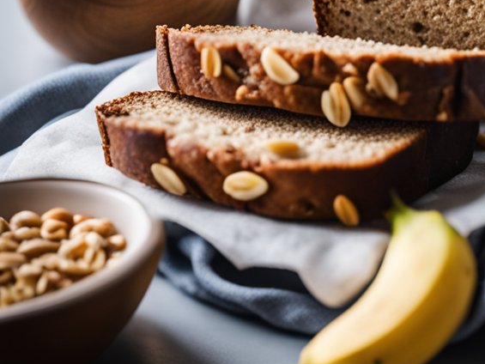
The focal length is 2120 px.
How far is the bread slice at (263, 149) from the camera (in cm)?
74.8
